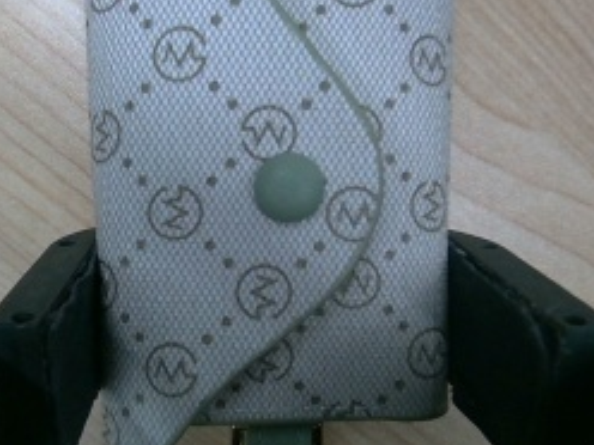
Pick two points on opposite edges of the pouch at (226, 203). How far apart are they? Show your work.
Actual span ≈ 5.4 cm
Endpoints: (94, 203), (446, 203)
Span in the image = 446 - 94 = 352 px
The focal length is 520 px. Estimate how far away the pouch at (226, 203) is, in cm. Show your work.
Depth = focal length * actual span / span in the image = 520 * 5.4 / 352 = 8.0 cm
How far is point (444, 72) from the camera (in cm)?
7.8
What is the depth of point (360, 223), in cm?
7.6
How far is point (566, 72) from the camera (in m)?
0.11
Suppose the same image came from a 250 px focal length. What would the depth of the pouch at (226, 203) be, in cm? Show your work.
Depth = focal length * actual span / span in the image = 250 * 5.4 / 352 = 3.8 cm
